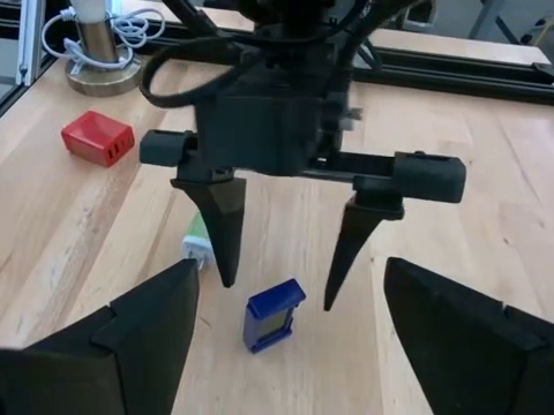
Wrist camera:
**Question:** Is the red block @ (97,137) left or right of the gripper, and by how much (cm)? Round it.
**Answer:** Left: 17 centimeters.

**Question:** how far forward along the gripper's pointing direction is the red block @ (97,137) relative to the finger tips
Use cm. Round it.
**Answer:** Roughly 28 centimeters.

